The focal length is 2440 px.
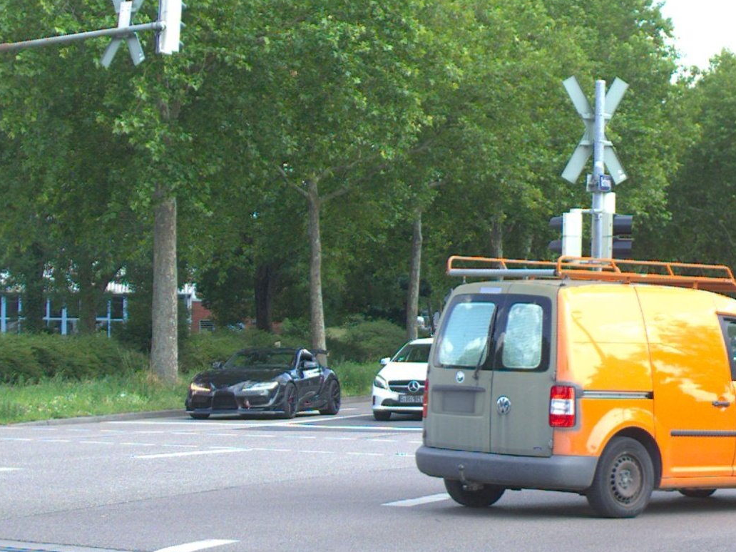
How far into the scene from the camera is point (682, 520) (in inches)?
727

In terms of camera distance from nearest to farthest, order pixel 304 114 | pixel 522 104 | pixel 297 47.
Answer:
pixel 297 47
pixel 304 114
pixel 522 104

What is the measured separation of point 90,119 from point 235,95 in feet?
13.0

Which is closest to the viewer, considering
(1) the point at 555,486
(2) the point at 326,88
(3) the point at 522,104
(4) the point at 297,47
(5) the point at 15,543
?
(5) the point at 15,543

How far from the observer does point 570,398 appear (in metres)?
17.9

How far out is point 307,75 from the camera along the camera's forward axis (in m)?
49.4

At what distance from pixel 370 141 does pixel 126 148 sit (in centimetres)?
708

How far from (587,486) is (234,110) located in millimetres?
34795

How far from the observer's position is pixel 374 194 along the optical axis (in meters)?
67.8

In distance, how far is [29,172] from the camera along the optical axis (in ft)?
173

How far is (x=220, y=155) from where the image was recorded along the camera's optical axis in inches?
2009

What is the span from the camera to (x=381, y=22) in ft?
158

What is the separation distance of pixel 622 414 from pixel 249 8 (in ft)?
96.1

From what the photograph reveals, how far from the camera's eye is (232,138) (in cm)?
5188

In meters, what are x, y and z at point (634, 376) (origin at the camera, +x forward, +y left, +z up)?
(18.22, -1.98, -0.74)

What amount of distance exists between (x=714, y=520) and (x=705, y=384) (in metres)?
1.05

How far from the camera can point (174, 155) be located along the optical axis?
49.8 m

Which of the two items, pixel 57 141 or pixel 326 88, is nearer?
pixel 57 141

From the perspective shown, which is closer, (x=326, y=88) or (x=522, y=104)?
(x=326, y=88)

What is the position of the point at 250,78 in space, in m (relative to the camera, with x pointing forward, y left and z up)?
(47.15, 2.26, 3.80)

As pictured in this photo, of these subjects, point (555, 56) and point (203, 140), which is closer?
point (203, 140)

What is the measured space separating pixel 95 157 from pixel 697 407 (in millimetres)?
42345

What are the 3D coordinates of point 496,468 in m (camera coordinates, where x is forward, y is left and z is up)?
(17.90, -0.94, -1.40)
